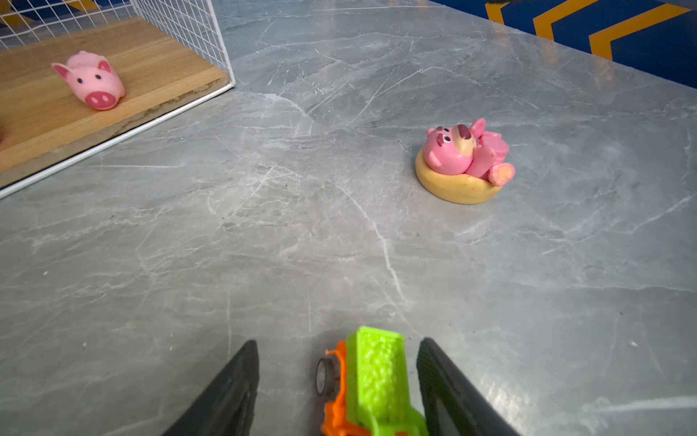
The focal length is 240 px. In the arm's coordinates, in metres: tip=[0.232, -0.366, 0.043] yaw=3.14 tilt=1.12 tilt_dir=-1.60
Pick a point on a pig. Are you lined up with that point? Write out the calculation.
Pig: at (88, 73)
Where the gripper would land if it went straight down: (336, 357)
Error right in the picture ~ -0.184 m
Error up in the picture ~ 0.173 m
Picture right, in the arm's axes = (cos(yaw), sin(yaw)) = (cos(3.14), sin(3.14)) = (-1.000, 0.002)
Picture up, in the arm's axes = (-sin(yaw), cos(yaw)) = (-0.002, -1.000)
Move = error right * picture right + error up * picture up = -0.184 * (-1.000, 0.002) + 0.173 * (-0.002, -1.000) = (0.184, -0.173) m
Target = tip + move = (0.232, -0.366) + (0.184, -0.173) = (0.416, -0.539) m
Distance to move = sqrt(0.184**2 + (-0.173)**2) = 0.253 m
Lined up (within 0.02 m)? 0.253 >= 0.02, so no
